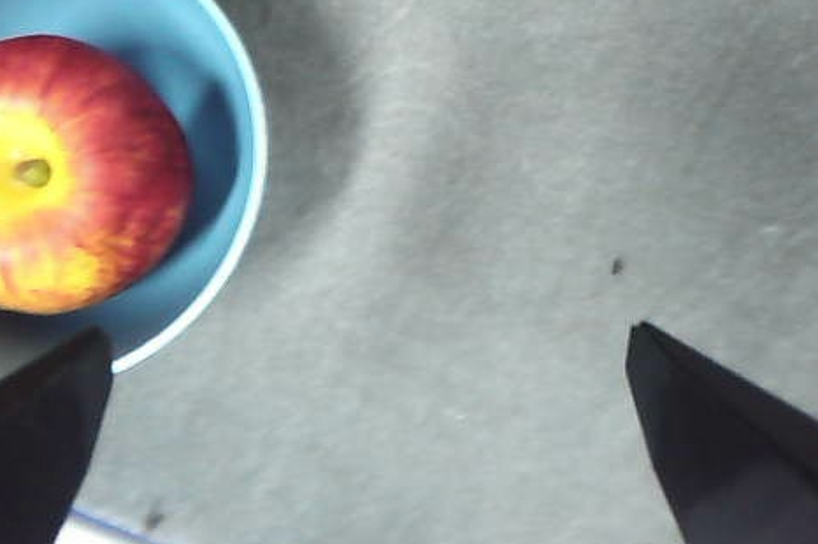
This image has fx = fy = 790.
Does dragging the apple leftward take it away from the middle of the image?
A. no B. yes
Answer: B
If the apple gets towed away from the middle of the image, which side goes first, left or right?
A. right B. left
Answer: B
